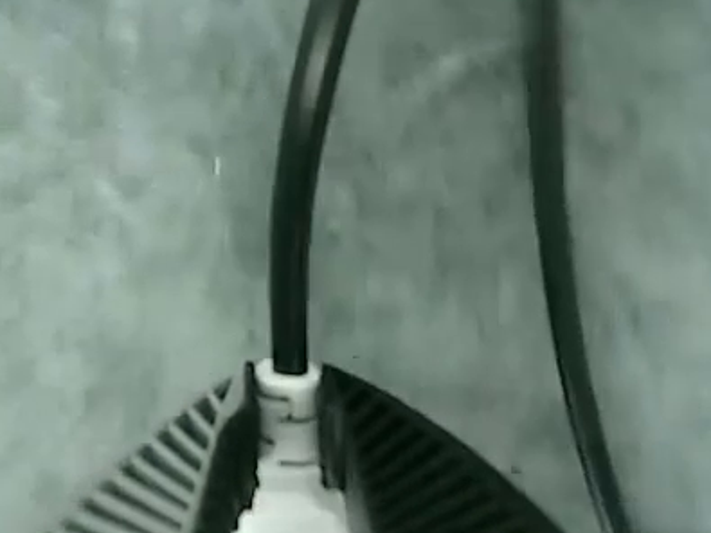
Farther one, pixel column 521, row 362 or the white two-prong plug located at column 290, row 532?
pixel column 521, row 362
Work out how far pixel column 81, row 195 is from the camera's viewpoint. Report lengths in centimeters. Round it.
13
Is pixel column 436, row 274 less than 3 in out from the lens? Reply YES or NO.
NO.
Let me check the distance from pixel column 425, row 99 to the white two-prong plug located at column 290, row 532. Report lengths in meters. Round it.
0.07
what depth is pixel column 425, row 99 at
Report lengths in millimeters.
134
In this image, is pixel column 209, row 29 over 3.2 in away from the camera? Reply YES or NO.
YES.
